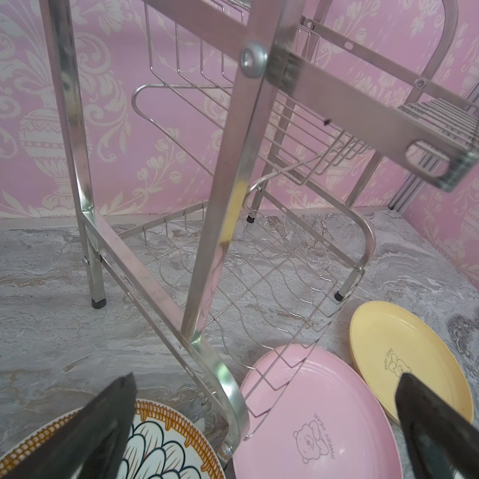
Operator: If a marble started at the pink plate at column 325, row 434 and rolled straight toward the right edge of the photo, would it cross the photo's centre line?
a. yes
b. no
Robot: b
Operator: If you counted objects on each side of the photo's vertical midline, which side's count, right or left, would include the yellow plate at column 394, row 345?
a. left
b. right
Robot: b
